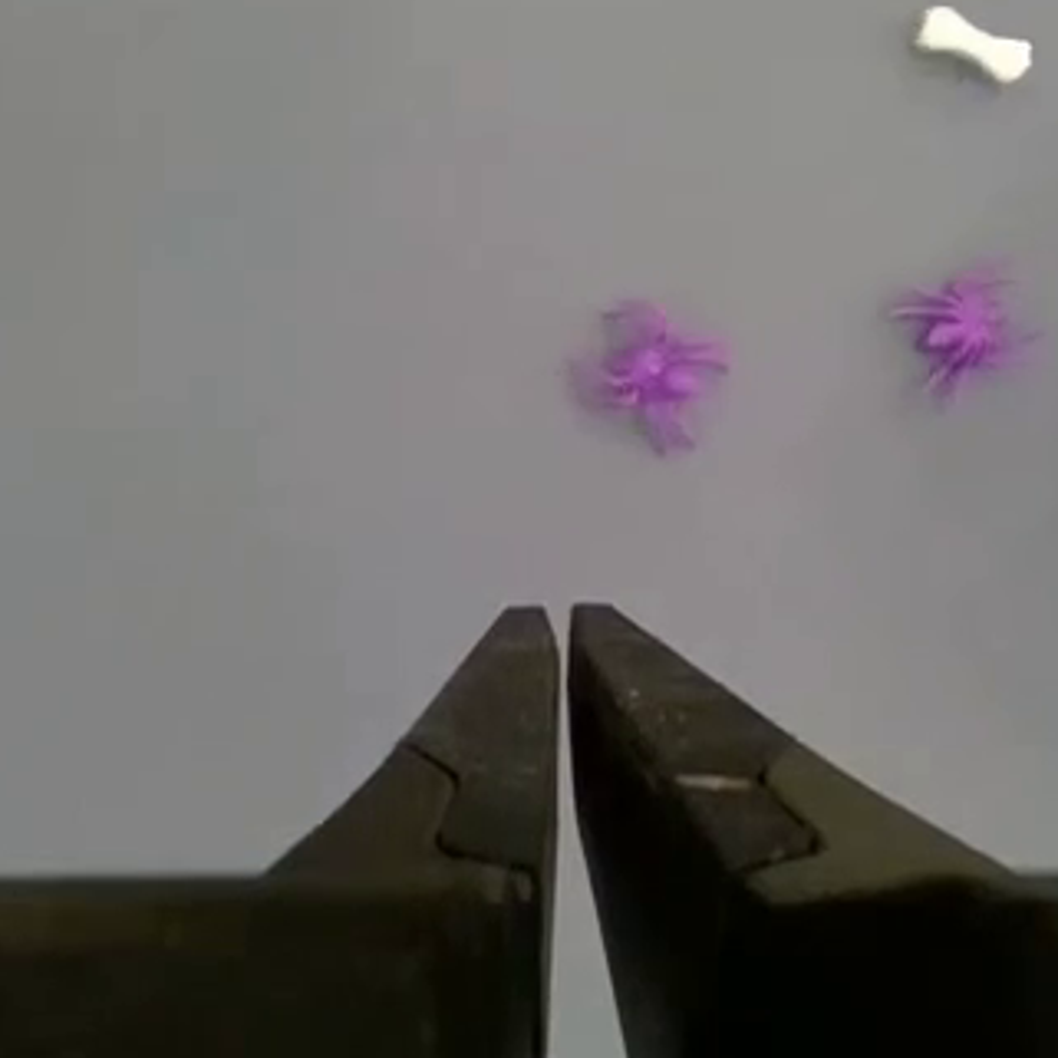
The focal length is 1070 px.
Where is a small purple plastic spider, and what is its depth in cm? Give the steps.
Location: (970, 341)
Opposite edges: (943, 286), (986, 371)
Size in the image = √((986 − 943)² + (371 − 286)²) = 95 px
Actual size ≈ 2.1 cm
Depth = focal length × actual size / size in the image = 1070 × 2.1 / 95 = 23.7 cm
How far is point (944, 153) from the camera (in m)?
0.237
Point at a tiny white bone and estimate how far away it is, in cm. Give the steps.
Location: (950, 34)
Opposite edges: (924, 23), (1026, 68)
Size in the image = √((1026 − 924)² + (68 − 23)²) = 111 px
Actual size ≈ 2.5 cm
Depth = focal length × actual size / size in the image = 1070 × 2.5 / 111 = 24.1 cm
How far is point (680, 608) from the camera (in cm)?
22.1
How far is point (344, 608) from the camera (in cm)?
20.9
